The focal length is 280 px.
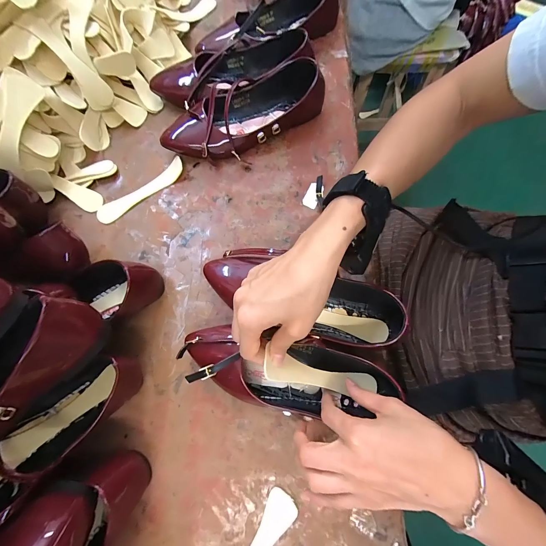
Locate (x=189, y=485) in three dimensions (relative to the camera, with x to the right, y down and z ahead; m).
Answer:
(-0.094, 0.241, 0.313)

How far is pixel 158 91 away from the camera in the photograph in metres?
0.42

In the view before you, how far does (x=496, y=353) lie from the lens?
0.969 ft

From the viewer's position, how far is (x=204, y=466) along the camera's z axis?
1.032 feet

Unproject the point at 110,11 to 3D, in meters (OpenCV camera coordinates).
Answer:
(-0.239, -0.385, 0.405)

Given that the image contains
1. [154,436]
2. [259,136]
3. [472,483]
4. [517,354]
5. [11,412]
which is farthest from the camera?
[259,136]

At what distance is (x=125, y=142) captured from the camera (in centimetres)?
42.9

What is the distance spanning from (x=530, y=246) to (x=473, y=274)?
0.06m

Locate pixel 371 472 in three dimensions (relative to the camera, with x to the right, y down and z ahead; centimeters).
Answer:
(7.8, 15.8, 21.8)

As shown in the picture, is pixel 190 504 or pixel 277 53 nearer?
pixel 190 504

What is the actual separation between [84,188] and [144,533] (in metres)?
0.44

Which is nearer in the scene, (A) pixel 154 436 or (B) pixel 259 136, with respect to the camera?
(A) pixel 154 436

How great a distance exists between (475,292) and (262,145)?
0.34m

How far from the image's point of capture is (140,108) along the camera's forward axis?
43.3 centimetres

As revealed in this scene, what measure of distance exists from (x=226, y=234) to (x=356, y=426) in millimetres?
274

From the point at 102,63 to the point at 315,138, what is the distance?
32.2cm

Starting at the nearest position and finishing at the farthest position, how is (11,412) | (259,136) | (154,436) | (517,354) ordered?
(11,412)
(517,354)
(154,436)
(259,136)

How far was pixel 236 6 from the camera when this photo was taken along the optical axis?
49.0 centimetres

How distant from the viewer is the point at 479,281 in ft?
1.06

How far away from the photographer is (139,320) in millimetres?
361

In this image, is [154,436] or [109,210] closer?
[154,436]

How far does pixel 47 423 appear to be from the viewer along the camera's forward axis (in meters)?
0.29

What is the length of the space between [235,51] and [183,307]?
0.39 m
